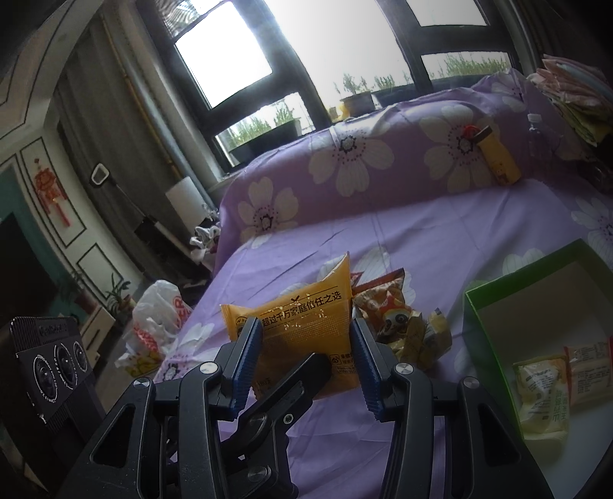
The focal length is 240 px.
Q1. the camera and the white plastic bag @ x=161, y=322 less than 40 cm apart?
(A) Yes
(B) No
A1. (B)

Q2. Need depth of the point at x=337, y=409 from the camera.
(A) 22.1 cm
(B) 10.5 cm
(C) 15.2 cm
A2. (A)

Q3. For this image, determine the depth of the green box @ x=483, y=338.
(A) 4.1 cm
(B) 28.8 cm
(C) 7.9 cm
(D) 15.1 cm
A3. (D)

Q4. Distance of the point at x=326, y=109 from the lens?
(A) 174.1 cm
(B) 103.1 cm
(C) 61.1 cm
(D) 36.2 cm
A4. (B)

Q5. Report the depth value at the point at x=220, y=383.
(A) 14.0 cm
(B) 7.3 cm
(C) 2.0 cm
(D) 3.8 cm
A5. (B)

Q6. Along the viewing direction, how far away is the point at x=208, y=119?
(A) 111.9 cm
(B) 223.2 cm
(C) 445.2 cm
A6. (A)

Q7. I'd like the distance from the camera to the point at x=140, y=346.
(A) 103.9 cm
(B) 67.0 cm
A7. (B)

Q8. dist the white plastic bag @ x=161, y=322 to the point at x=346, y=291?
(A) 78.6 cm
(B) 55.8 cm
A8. (A)

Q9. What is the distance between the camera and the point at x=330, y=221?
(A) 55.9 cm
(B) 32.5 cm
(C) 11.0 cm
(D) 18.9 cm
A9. (A)

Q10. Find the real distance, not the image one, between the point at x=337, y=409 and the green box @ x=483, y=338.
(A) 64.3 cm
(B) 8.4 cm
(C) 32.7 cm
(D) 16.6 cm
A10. (D)

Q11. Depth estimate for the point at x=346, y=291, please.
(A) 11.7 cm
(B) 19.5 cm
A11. (A)

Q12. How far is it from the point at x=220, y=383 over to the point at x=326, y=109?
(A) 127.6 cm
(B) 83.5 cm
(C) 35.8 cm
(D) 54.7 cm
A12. (A)

